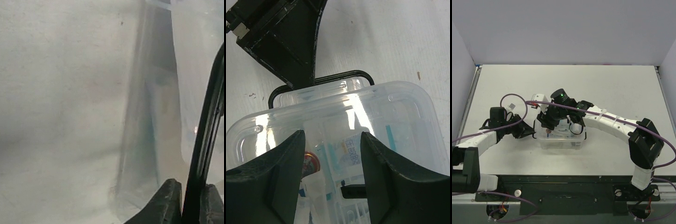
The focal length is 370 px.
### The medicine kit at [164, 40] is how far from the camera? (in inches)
8.0 inches

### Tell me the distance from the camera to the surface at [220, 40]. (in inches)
6.9 inches

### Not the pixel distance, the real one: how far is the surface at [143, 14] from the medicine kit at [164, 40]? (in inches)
0.8 inches

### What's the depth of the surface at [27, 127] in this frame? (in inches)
6.6 inches

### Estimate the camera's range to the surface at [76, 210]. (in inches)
7.9 inches

